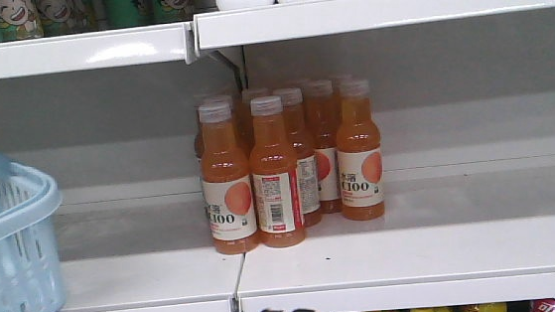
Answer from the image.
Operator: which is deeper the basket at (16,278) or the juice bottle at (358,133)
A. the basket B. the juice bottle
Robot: B
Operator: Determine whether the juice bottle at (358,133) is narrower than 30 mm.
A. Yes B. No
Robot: B
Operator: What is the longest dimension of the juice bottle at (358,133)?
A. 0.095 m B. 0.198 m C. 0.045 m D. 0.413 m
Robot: B
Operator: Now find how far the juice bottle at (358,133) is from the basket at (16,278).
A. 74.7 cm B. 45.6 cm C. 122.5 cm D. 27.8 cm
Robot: B
